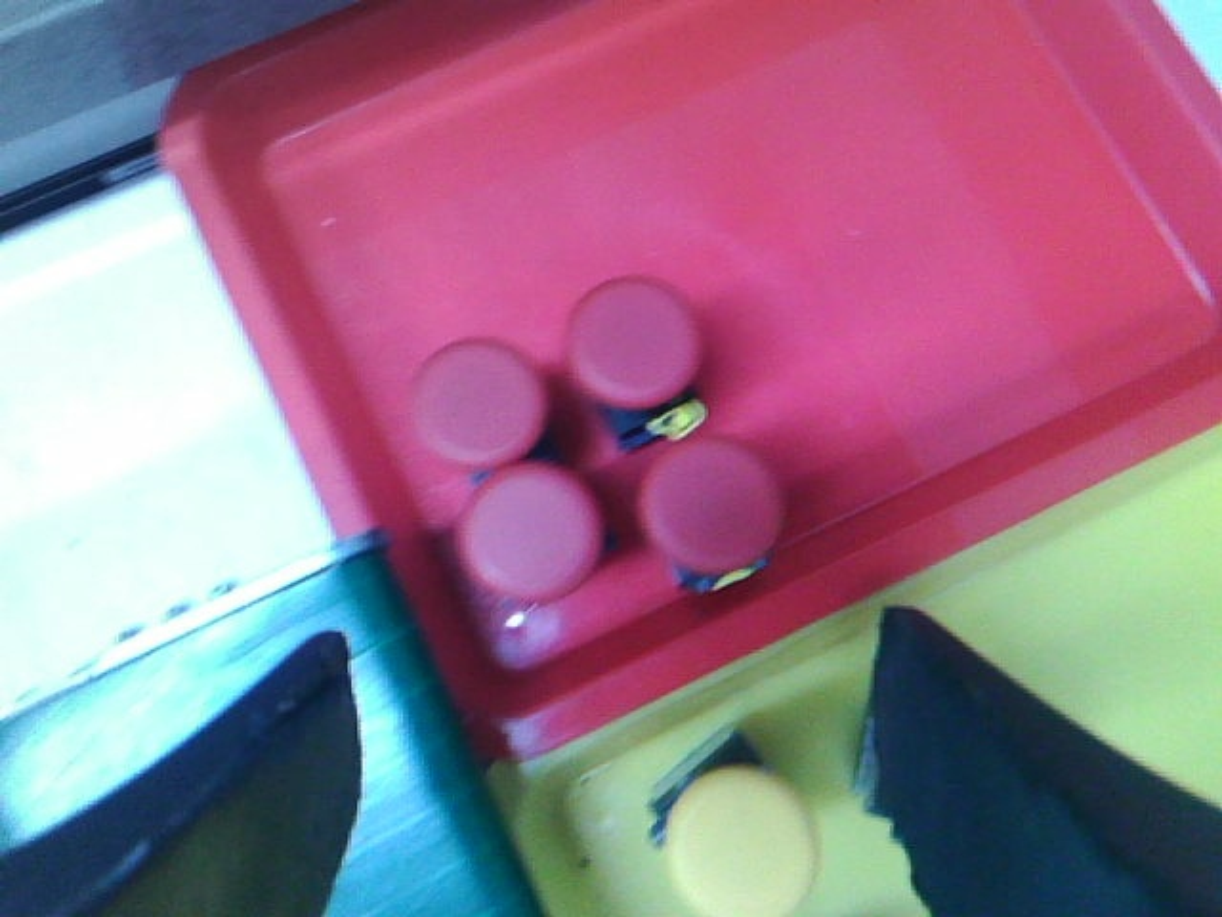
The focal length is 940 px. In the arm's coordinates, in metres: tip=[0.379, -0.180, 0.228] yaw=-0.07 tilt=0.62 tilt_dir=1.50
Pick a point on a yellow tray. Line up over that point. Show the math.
Yellow tray: at (1072, 595)
Going straight down, the gripper lands at: (627, 691)
Offset right in the picture ~ 0.149 m
Offset up in the picture ~ 0.029 m
Picture right, in the arm's axes = (cos(yaw), sin(yaw)) = (cos(-0.07), sin(-0.07)) = (0.998, -0.070)
Picture up, in the arm's axes = (-sin(yaw), cos(yaw)) = (0.070, 0.998)
Move = offset right * picture right + offset up * picture up = 0.149 * (0.998, -0.070) + 0.029 * (0.070, 0.998) = (0.151, 0.019) m
Target = tip + move = (0.379, -0.180) + (0.151, 0.019) = (0.530, -0.161) m
Distance to move = sqrt(0.151**2 + 0.019**2) = 0.152 m
Lined up before moving (within 0.02 m)? 0.152 >= 0.02, so no
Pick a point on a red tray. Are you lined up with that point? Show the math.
Red tray: at (915, 247)
Going straight down, the gripper lands at: (627, 691)
Offset right in the picture ~ 0.108 m
Offset up in the picture ~ 0.151 m
Picture right, in the arm's axes = (cos(yaw), sin(yaw)) = (cos(-0.07), sin(-0.07)) = (0.998, -0.070)
Picture up, in the arm's axes = (-sin(yaw), cos(yaw)) = (0.070, 0.998)
Move = offset right * picture right + offset up * picture up = 0.108 * (0.998, -0.070) + 0.151 * (0.070, 0.998) = (0.118, 0.143) m
Target = tip + move = (0.379, -0.180) + (0.118, 0.143) = (0.497, -0.037) m
Distance to move = sqrt(0.118**2 + 0.143**2) = 0.185 m
Lined up (within 0.02 m)? 0.185 >= 0.02, so no
